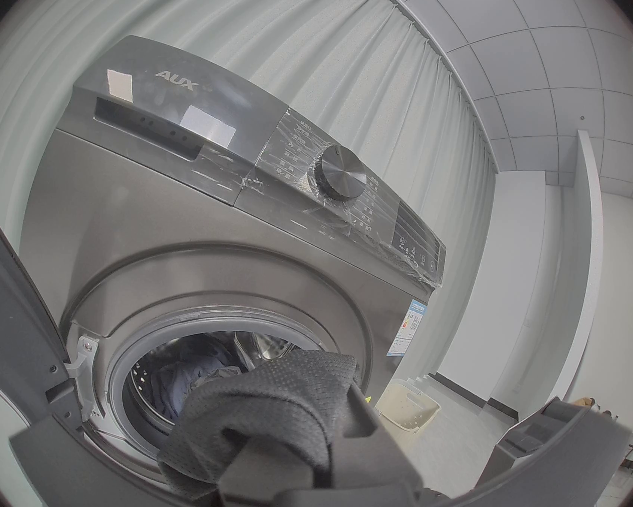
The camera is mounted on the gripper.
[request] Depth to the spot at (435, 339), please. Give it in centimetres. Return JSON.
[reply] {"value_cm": 159}
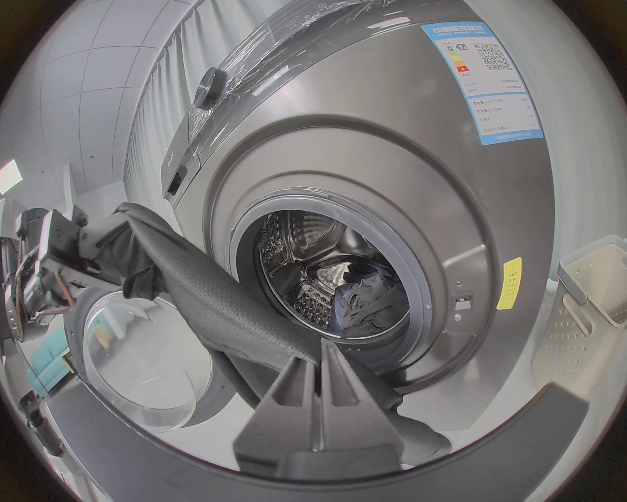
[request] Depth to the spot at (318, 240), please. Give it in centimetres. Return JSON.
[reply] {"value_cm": 54}
